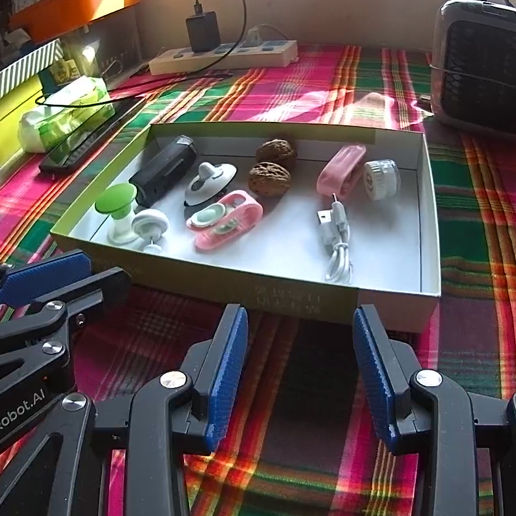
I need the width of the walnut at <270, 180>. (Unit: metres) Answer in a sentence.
A gripper closing on the walnut at <270, 180> needs an opening of about 0.029 metres.
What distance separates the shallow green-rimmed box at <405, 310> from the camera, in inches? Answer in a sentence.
The shallow green-rimmed box at <405, 310> is at a depth of 5.9 inches.
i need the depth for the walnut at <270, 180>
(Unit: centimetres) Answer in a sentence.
In this image, the depth of the walnut at <270, 180> is roughly 22.9 centimetres.
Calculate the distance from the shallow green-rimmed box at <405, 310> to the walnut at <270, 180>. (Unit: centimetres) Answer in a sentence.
A string stretched from the shallow green-rimmed box at <405, 310> to the walnut at <270, 180> would measure 12.7 centimetres.
